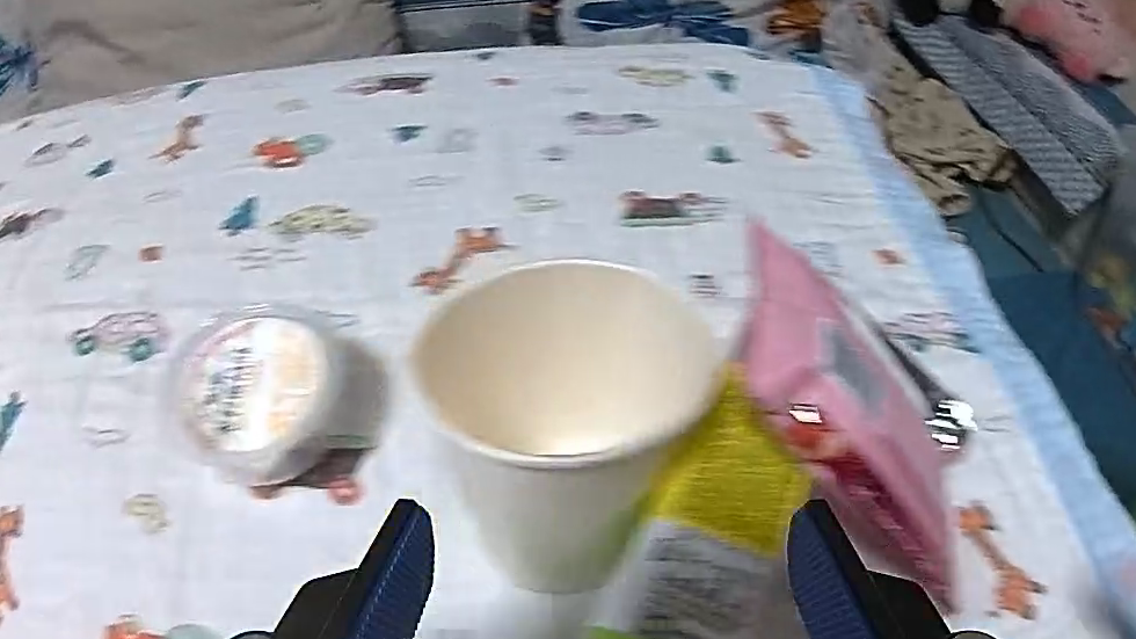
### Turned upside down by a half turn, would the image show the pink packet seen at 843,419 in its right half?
no

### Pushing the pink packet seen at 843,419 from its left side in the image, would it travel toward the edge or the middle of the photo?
the edge

